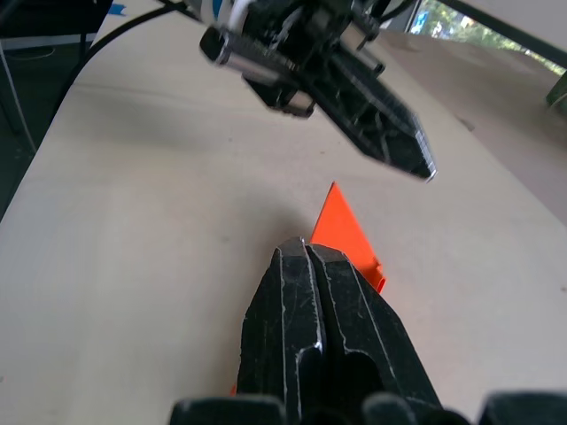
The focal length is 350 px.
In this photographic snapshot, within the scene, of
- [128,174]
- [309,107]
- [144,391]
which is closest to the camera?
[144,391]

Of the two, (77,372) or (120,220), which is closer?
(77,372)

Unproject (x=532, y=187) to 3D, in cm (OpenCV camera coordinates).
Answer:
(22.7, -2.1, 31.6)

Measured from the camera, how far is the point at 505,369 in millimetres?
173

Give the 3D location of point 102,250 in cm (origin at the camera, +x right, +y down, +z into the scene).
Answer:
(-9.5, 2.1, 18.0)

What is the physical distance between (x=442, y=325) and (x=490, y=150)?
0.809 ft

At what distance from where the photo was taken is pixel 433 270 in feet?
0.698

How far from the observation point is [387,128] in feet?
0.501

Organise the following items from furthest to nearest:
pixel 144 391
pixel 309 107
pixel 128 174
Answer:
pixel 128 174 → pixel 309 107 → pixel 144 391

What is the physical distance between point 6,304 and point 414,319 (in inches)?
7.63

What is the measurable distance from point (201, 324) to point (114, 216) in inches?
3.36

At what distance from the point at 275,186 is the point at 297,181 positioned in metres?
0.018

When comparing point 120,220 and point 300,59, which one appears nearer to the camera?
point 300,59

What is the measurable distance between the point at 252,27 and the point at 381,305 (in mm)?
133

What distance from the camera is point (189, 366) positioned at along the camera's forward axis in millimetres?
147

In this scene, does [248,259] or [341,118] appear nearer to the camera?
[341,118]

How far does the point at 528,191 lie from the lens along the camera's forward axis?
1.015 ft

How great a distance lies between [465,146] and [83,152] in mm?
339

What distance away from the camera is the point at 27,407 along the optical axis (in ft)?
0.409

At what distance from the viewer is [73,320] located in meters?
0.151

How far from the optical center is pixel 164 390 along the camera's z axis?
0.138 metres

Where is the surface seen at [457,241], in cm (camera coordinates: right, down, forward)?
(11.9, 2.1, 23.8)

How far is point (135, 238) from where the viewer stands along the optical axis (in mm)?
190
